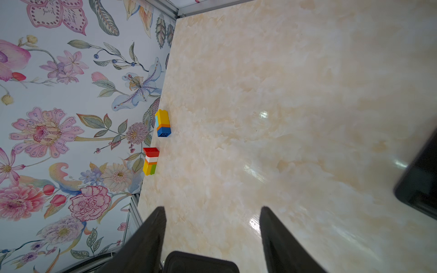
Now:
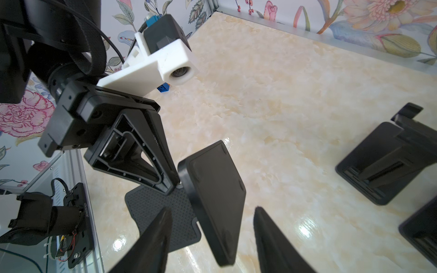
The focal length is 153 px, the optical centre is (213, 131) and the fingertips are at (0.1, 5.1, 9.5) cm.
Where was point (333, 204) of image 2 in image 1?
[408, 251]
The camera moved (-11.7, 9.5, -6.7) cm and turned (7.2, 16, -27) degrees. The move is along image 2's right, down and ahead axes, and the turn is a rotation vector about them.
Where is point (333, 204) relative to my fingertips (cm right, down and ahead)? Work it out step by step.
Match in image 1: (408, 251)
Lens distortion: small
With the camera's turn undone = (408, 251) rotated by (-7.2, -16, 27) degrees = (276, 315)
Disparity in y = 315 - 204 = 111 px
Pixels from centre = 315 - 131 = 184 px
Depth = (focal length × move down - pixels from centre × move ahead) / disparity = (153 × 9.5 - 184 × (-6.7)) / 111 = (1453.5 - (-1232.8)) / 111 = 2686.3 / 111 = 24.2 cm
Right of the camera ≈ 19.1 cm
Down from the camera ≈ 10.9 cm
Offset = (right, down, depth) - fingertips = (19.1, 10.9, 24.2) - (0.1, 5.1, 9.5) = (19.0, 5.8, 14.7) cm
If I closed now, would that point be between the fingertips? no
